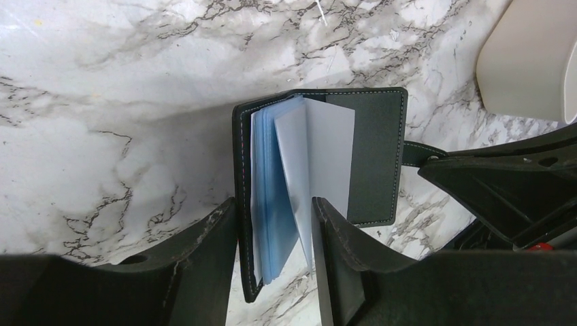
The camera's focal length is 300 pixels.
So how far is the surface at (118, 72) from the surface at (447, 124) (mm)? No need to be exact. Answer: 309 millimetres.
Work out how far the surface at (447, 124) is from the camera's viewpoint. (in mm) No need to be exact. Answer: 318 millimetres.
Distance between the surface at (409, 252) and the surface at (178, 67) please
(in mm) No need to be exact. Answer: 316 millimetres.
